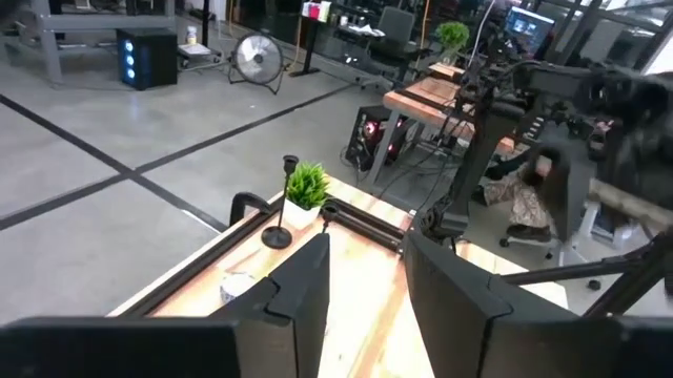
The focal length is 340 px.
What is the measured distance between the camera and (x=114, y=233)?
5.705ft

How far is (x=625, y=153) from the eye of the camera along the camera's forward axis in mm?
319

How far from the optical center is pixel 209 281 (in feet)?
2.086

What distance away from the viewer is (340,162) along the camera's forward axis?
303.8cm

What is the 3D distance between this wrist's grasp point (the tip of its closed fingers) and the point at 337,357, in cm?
53.5

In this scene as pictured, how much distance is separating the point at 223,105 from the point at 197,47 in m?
1.066

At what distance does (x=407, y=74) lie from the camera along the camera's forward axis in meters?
4.112

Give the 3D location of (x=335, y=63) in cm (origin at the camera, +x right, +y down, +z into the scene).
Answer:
(-3.9, -190.2, 503.9)

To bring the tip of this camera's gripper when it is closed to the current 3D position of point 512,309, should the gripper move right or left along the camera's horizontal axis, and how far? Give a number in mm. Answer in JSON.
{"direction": "right", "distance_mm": 21}

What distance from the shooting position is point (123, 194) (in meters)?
1.989

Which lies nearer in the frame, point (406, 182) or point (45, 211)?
point (45, 211)

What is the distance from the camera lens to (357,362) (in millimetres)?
578

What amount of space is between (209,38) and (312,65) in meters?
1.464

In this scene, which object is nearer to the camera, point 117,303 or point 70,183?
point 117,303

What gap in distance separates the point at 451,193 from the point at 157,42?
3239 millimetres

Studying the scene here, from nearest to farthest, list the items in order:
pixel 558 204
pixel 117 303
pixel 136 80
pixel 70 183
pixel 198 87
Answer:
pixel 558 204 < pixel 117 303 < pixel 70 183 < pixel 136 80 < pixel 198 87

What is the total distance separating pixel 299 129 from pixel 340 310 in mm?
2868

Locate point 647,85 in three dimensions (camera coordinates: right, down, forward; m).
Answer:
(0.323, -0.111, 0.353)

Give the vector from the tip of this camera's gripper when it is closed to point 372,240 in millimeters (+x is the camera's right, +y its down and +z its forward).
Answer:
(76, 105, 753)

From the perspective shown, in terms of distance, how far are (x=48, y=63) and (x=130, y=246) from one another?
2.031 meters

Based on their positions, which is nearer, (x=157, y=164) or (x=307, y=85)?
(x=157, y=164)

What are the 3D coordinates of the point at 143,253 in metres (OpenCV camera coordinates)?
(-0.973, 0.309, 1.688)

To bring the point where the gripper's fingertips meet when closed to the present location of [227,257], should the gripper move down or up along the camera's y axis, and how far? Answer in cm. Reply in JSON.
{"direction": "down", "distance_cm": 11.6}

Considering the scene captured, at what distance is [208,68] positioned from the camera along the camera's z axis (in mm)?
4100

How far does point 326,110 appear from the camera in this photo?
13.240 feet

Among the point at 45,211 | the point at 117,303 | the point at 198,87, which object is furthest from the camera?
the point at 198,87

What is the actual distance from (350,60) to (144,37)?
2797 millimetres
